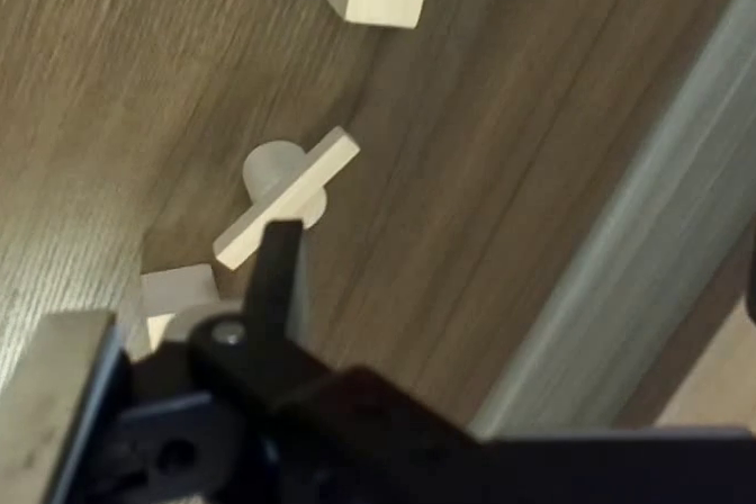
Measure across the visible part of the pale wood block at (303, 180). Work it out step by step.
Actual span: about 7.3 cm
Edges: (219, 261), (349, 137)
Span in pixels = sqrt((349 - 219)^2 + (261 - 137)^2) = 180 px
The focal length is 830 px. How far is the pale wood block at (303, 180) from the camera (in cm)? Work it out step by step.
Distance from the camera = focal length * actual span / span in pixels = 830 * 7.3 / 180 = 33.7 cm
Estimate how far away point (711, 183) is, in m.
0.441
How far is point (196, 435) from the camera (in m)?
0.107
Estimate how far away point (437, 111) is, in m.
0.366
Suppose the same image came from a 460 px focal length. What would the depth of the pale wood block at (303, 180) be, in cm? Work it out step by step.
Distance from the camera = focal length * actual span / span in pixels = 460 * 7.3 / 180 = 18.7 cm
